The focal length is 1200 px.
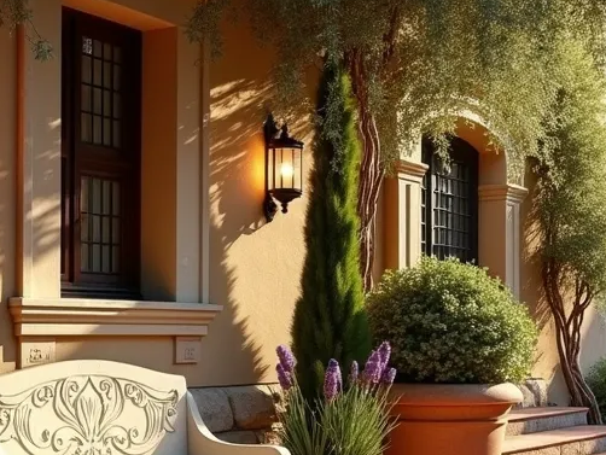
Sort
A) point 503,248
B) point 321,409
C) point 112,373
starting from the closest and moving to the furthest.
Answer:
point 112,373 < point 321,409 < point 503,248

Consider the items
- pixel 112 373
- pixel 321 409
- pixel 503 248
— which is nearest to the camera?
pixel 112 373

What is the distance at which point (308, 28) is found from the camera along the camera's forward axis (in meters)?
6.57

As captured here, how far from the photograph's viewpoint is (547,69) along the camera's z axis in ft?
25.1

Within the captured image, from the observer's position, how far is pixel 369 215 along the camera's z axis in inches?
304

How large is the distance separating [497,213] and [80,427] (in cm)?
670

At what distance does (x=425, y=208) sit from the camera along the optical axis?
10.6 m

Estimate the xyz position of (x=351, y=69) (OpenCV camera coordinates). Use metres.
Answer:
(0.30, -0.96, 7.35)

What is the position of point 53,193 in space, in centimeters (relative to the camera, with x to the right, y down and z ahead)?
(-120, -16, 574)

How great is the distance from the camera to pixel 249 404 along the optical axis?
272 inches

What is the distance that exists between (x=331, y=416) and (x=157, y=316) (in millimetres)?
1081

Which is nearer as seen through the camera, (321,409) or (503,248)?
(321,409)

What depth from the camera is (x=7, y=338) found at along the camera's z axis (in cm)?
546

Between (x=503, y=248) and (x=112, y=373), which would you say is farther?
(x=503, y=248)

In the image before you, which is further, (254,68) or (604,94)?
(604,94)

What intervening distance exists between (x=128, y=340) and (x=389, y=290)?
2.08 m

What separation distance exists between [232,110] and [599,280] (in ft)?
19.3

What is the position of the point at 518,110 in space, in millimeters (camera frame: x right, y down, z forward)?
(1371, -743, 7716)

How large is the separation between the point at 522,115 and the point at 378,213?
157cm

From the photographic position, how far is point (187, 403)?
5.94m

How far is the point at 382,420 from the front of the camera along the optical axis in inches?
271

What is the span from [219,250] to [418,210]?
9.18 ft

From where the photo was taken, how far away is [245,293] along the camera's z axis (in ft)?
23.3
